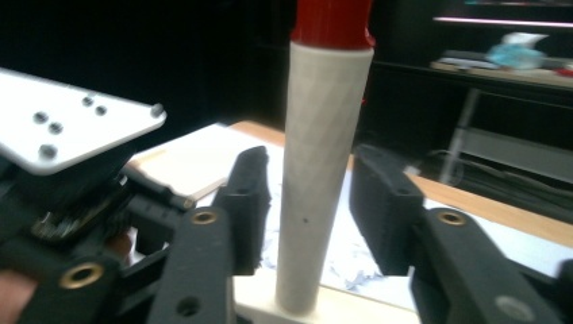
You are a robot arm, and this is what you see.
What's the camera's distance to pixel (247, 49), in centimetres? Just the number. 151.7
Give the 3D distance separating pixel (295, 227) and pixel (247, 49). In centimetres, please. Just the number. 155.4
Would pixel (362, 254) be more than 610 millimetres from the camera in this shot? no
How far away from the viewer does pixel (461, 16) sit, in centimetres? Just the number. 131.5
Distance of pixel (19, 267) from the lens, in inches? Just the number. 4.6
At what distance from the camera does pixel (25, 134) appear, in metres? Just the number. 0.112
